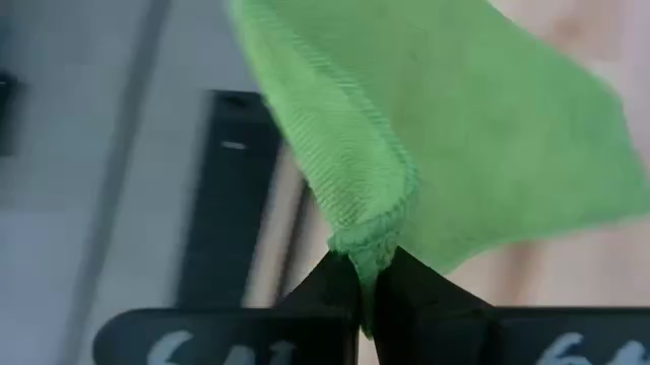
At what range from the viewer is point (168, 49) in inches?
62.29

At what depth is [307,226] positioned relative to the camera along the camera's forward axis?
36.7 cm

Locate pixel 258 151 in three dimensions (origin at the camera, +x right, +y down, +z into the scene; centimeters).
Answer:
(-14.7, -7.3, 69.5)

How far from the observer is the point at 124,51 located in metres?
1.66

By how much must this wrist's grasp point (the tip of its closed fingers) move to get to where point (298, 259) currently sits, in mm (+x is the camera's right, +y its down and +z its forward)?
(-43, 62, 257)

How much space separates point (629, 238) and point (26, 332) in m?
2.36

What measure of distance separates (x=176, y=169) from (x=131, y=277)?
0.54 meters

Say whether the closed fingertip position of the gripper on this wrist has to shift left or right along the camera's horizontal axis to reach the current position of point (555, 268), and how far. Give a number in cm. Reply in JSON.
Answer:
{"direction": "right", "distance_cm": 19.3}

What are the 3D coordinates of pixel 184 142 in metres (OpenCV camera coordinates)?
(-0.654, -0.199, 1.493)

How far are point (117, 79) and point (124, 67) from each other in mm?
72

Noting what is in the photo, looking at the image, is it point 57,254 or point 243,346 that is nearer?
point 243,346

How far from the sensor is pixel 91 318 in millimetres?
1543

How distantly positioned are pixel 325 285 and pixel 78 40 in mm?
2310

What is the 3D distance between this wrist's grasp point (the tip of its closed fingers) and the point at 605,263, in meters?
0.29

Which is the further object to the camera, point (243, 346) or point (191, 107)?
point (191, 107)

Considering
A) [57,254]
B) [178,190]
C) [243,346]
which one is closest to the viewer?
[243,346]

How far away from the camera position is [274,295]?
364 mm

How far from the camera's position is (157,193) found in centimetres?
150.3

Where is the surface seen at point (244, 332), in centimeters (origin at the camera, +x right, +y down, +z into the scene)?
(-0.9, 1.6, 3.5)

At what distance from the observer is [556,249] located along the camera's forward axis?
0.29 m

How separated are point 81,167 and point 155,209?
540mm

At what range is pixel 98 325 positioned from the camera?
1.52 m

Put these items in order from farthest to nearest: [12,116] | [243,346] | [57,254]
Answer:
[12,116], [57,254], [243,346]

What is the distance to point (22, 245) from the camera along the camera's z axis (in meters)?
1.74

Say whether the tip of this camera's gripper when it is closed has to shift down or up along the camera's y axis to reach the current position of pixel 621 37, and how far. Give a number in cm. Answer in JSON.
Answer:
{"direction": "up", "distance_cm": 15.4}

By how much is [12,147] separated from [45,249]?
647 millimetres

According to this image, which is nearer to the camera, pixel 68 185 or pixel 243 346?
pixel 243 346
